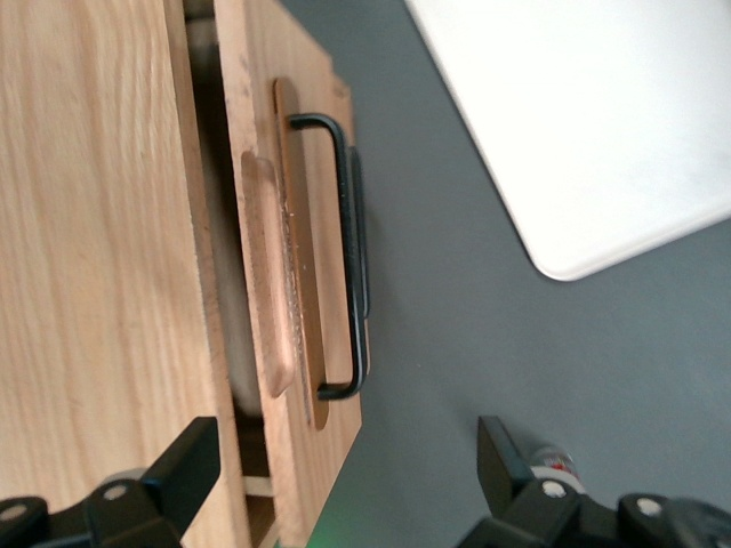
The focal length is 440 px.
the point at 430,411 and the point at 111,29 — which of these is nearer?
the point at 111,29

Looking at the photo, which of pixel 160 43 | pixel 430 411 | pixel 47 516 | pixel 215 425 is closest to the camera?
pixel 47 516

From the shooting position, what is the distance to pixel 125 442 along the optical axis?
0.879 feet

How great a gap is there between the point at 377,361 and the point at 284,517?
301 millimetres

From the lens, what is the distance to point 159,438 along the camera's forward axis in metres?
0.261

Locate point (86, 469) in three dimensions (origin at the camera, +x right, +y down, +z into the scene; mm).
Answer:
(-182, 125, 279)

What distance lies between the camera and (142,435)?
0.263 meters

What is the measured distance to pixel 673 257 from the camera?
46.9 cm

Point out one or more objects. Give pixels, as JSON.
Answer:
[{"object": "handle", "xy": [348, 252]}]

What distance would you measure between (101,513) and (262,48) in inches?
8.91

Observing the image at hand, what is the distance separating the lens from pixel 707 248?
0.461 meters

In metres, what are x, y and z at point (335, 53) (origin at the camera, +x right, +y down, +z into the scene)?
(-0.040, -0.253, 0.498)

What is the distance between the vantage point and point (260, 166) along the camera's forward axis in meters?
0.232

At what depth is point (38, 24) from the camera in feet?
0.778

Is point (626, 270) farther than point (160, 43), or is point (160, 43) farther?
point (626, 270)

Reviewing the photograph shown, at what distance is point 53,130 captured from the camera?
246 mm

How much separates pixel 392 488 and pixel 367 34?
559 mm

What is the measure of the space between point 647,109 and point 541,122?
0.104 metres
